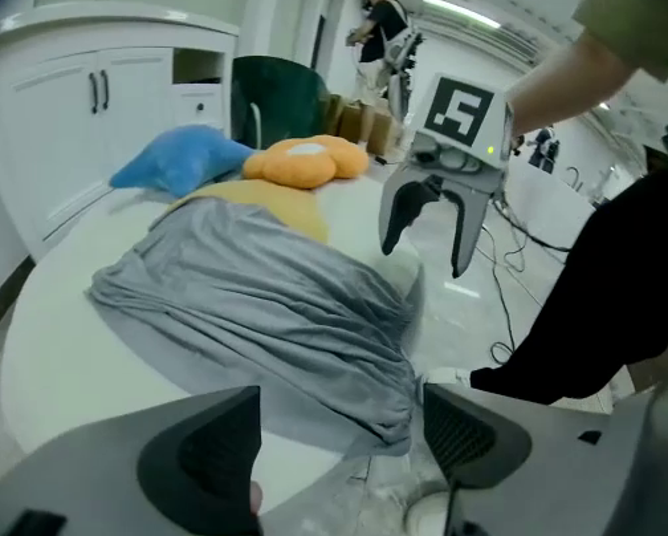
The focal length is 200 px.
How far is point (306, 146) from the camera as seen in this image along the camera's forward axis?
484mm

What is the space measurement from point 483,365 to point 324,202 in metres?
0.58

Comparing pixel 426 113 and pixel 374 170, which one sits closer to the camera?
pixel 426 113

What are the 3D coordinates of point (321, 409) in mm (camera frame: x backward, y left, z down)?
(-167, 14, 137)

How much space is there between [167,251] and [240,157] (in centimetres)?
36.9

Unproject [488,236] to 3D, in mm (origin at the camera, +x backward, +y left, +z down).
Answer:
(-993, -905, -204)

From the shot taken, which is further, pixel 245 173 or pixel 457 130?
pixel 245 173

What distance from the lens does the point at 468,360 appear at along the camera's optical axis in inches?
16.76

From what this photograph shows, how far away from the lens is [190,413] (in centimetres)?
4.4

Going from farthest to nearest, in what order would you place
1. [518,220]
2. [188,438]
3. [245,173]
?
[518,220], [245,173], [188,438]

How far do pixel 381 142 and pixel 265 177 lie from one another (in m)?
1.94

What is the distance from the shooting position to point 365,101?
4.655 feet

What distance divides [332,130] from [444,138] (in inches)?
92.46

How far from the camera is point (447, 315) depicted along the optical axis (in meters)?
0.53

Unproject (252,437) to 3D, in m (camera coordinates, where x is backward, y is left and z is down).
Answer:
(-0.064, 0.036, 0.069)

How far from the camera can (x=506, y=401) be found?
0.04m

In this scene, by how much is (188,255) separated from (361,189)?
14.94 inches

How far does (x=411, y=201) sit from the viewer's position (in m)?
0.23

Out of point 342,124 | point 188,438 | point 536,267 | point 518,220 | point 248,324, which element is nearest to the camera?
point 188,438

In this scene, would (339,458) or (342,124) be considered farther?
(342,124)

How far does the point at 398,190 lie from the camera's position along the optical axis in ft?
0.73

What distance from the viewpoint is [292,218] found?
0.34m

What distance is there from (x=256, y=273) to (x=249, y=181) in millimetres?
276
